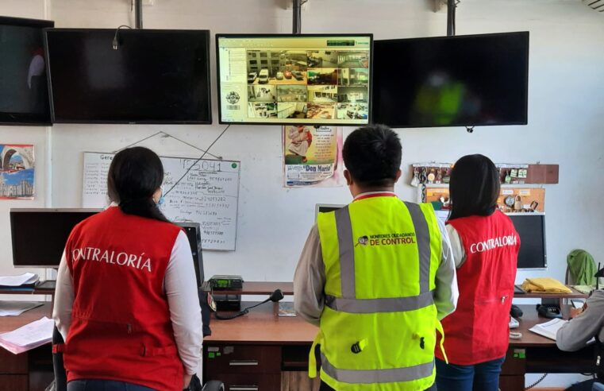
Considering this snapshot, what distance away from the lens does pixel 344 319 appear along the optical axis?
1271mm

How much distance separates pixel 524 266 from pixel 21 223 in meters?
2.79

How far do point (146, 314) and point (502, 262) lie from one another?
4.19ft

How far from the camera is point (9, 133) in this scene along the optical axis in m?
3.12

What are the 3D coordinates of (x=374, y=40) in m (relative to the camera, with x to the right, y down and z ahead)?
(0.46, -0.97, 2.89)

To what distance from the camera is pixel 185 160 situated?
10.5ft

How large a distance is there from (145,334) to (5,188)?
242 cm

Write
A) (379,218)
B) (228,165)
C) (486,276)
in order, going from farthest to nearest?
(228,165), (486,276), (379,218)

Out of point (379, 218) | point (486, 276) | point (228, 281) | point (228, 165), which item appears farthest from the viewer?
point (228, 165)

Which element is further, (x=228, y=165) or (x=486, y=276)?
(x=228, y=165)

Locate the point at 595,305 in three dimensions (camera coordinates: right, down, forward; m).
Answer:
(1.15, 0.43, 1.79)

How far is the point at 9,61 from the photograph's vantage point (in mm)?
2932

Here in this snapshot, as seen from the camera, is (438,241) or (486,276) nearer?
(438,241)

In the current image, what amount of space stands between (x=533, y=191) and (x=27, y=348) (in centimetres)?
319

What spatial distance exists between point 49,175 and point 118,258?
2261 millimetres

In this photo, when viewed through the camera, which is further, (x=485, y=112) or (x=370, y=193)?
(x=485, y=112)

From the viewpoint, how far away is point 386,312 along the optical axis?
1.26 metres

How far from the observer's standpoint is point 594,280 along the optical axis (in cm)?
313

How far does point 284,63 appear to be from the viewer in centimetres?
287

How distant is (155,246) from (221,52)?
6.19 feet

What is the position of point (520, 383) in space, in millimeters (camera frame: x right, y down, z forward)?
(1052, 905, 2211)

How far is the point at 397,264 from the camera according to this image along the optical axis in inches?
49.7

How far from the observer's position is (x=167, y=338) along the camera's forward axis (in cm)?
139
